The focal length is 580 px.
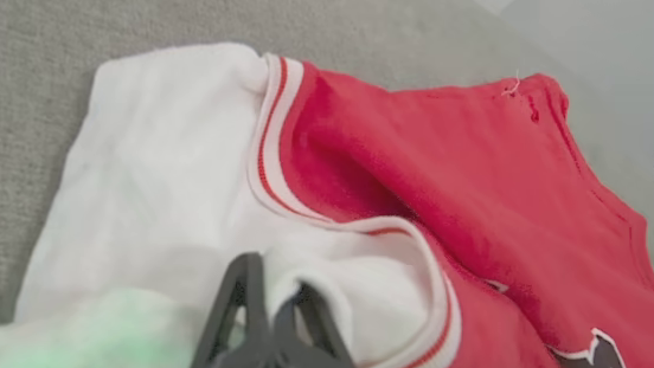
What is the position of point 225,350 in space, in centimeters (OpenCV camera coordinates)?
(-1.4, 2.3, 7.8)

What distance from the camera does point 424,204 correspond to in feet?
0.650

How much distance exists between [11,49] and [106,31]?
0.031m

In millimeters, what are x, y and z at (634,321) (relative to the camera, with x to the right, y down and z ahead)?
(145, 65, 291)

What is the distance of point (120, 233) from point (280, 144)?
61mm

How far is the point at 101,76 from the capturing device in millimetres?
155

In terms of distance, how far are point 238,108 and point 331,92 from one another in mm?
35

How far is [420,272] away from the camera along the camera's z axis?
14.3cm

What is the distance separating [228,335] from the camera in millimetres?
82

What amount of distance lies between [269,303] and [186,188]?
0.201 feet

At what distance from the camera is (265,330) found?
80mm

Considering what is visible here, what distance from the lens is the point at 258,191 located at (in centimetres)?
16.0

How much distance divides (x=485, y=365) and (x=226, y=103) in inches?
4.18

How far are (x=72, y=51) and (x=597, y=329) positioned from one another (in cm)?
22.9

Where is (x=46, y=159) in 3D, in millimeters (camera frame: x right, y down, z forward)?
(-70, -6, 139)

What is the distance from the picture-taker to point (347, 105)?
0.190 meters

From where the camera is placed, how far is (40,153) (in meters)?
0.139

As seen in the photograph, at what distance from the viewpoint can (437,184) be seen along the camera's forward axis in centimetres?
20.0
